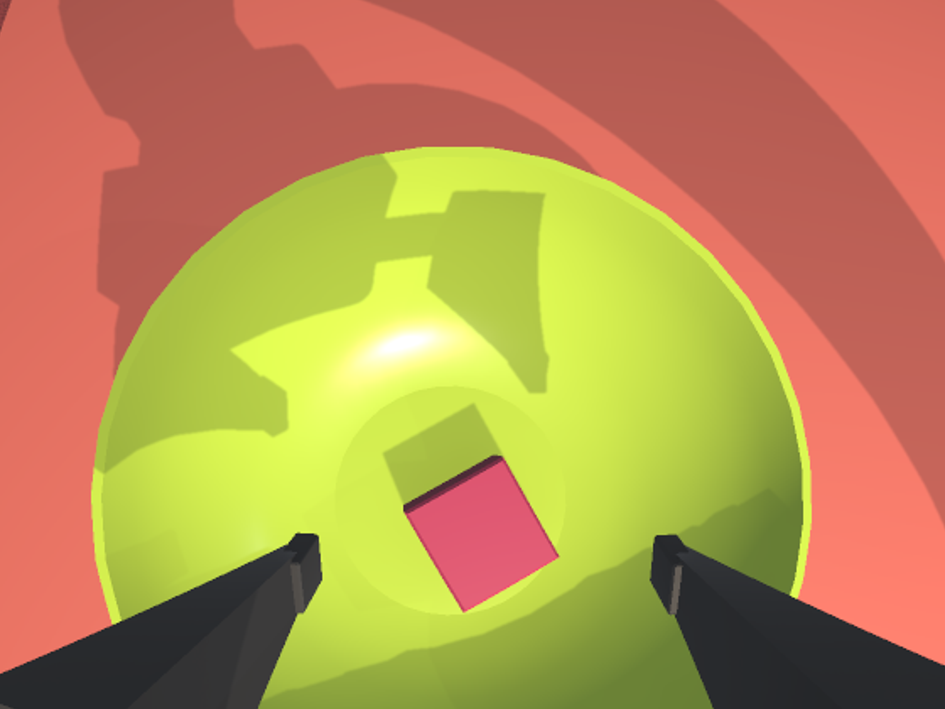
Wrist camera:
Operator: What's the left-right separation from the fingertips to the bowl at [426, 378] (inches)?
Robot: 0.8 inches to the left.
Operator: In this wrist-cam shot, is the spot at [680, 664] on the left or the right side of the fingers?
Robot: Right.
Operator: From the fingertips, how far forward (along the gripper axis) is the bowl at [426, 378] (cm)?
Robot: 6.6 centimeters.
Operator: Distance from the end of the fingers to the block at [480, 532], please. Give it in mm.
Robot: 37 millimeters.
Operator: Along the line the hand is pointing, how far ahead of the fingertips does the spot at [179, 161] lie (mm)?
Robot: 76 millimeters.
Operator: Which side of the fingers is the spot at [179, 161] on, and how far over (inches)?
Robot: 4.4 inches to the left.
